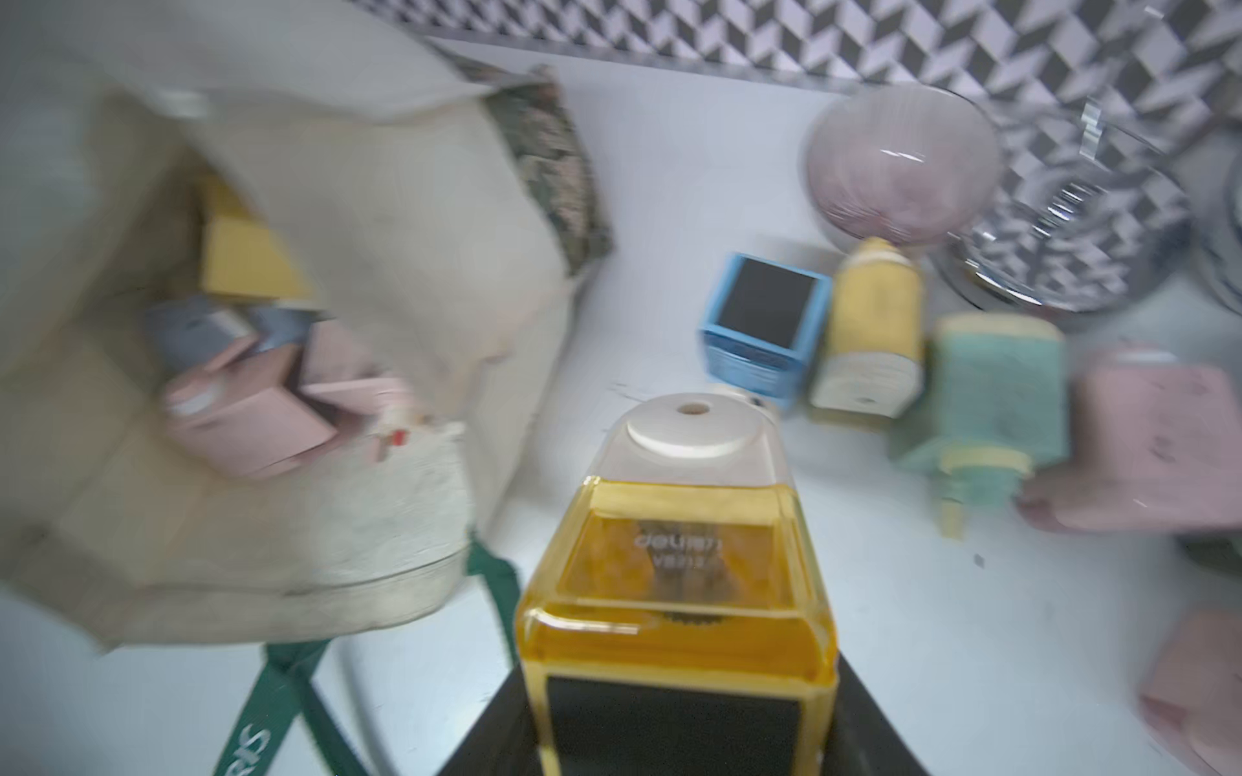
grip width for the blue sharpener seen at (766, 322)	5.7 centimetres.
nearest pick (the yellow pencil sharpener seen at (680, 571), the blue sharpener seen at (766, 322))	The yellow pencil sharpener.
